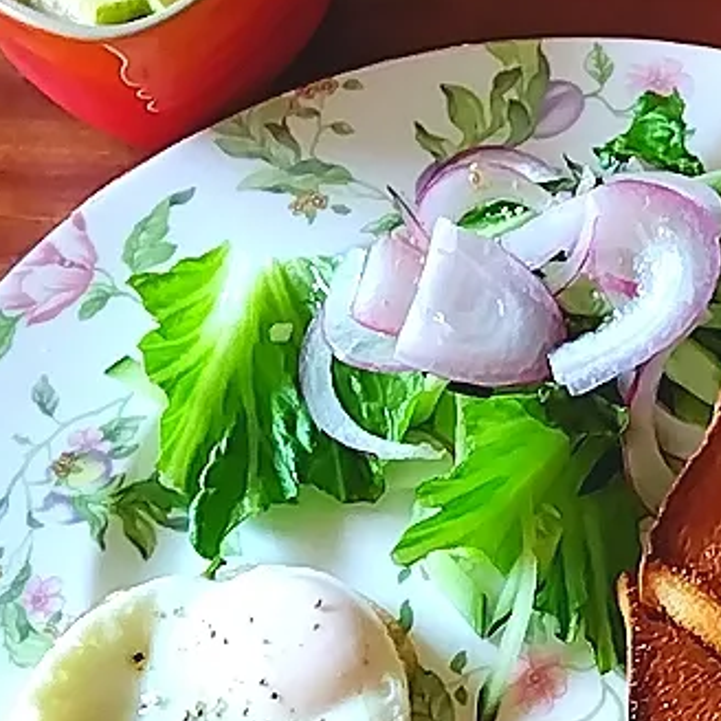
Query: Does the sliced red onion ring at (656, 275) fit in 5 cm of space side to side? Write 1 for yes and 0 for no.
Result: 1
